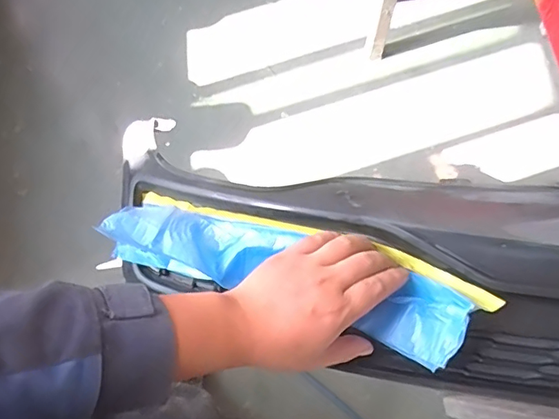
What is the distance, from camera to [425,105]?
53.83 inches

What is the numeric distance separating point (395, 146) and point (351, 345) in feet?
3.324

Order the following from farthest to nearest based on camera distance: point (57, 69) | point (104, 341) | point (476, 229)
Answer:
1. point (57, 69)
2. point (476, 229)
3. point (104, 341)

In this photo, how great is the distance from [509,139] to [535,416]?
76.5 cm

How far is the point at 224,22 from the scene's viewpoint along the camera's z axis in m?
1.390

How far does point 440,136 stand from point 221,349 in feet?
3.735

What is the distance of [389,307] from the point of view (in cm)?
43.7

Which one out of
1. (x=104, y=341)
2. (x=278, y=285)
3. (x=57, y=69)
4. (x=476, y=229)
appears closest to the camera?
(x=104, y=341)

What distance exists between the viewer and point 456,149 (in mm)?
1332

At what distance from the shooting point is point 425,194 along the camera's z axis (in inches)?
18.54

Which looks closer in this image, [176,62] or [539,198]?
[539,198]

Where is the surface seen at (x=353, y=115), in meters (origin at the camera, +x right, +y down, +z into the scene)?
(0.199, -0.254, 1.371)

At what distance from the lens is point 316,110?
136.9 cm

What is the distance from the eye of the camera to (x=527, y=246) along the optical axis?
0.416 meters

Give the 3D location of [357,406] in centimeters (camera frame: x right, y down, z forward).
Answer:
(17.9, 45.3, 116.5)

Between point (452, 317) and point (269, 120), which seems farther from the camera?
point (269, 120)

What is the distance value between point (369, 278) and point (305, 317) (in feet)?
0.203

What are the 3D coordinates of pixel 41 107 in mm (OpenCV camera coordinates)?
(-636, -273, 1338)

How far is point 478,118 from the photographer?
1.349 meters

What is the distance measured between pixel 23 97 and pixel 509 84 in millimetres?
1305

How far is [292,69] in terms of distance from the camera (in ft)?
4.632

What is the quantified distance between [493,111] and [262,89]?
62.3cm
